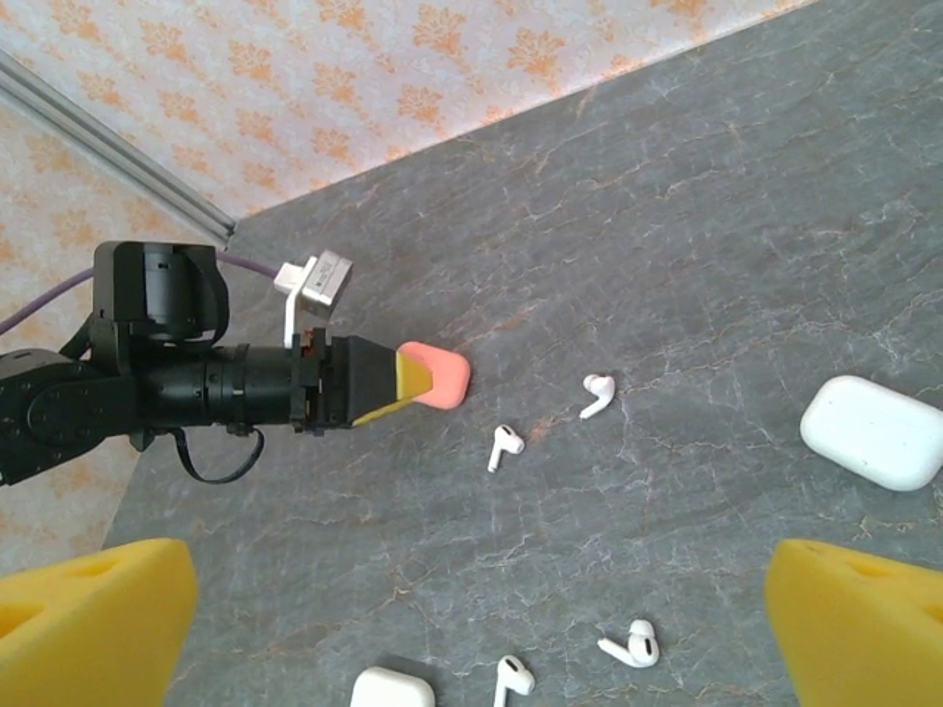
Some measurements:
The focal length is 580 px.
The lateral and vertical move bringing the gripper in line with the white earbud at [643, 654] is 0.085 m right and 0.198 m down.
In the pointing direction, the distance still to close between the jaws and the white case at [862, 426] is 0.164 m.
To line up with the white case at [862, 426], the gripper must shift right.
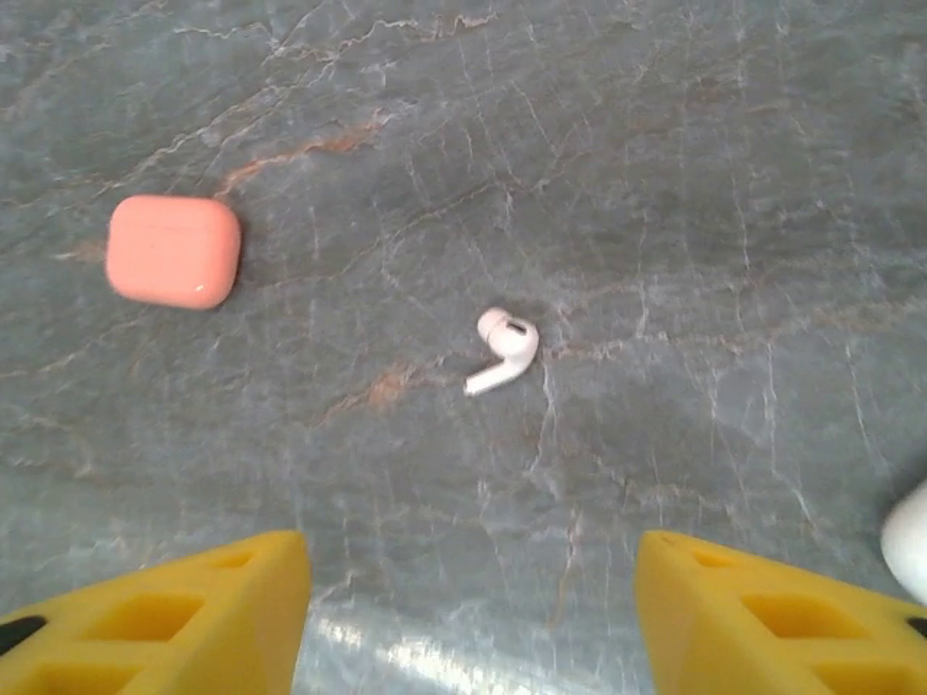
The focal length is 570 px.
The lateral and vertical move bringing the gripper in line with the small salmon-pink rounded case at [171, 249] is 0.119 m left and 0.008 m up.
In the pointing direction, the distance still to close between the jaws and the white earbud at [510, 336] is 0.101 m.
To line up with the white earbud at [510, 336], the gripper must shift right.
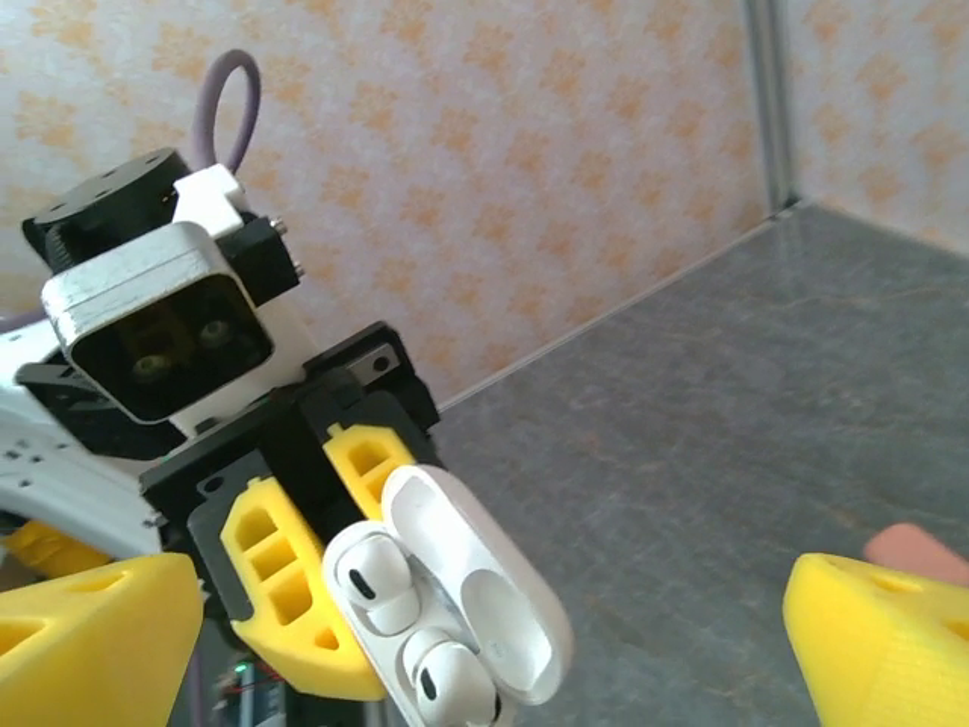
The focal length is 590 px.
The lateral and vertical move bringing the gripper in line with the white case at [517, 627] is 0.005 m right and 0.034 m down.
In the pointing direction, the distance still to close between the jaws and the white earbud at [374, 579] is 0.029 m.
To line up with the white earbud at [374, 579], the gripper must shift left.
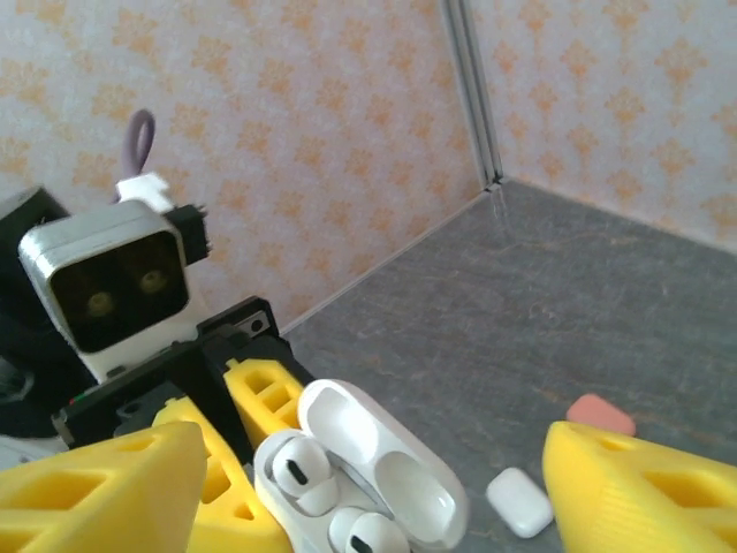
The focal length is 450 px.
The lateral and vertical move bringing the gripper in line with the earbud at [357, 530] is 0.004 m left and 0.039 m down.
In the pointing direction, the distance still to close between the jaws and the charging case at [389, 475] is 0.020 m.
